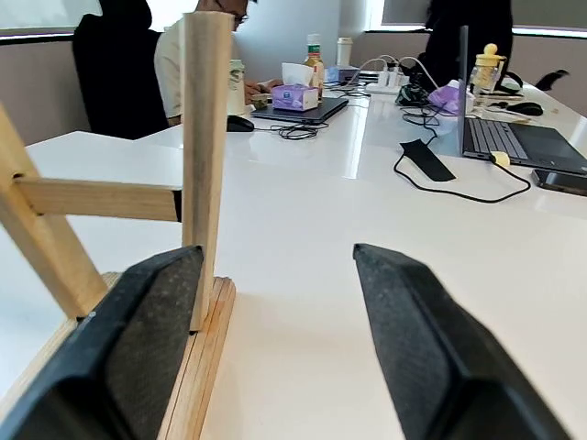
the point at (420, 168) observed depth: 20.6 inches
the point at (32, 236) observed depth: 7.1 inches
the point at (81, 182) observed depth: 6.6 inches
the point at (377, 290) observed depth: 3.3 inches
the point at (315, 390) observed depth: 8.3 inches
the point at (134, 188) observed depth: 6.6 inches
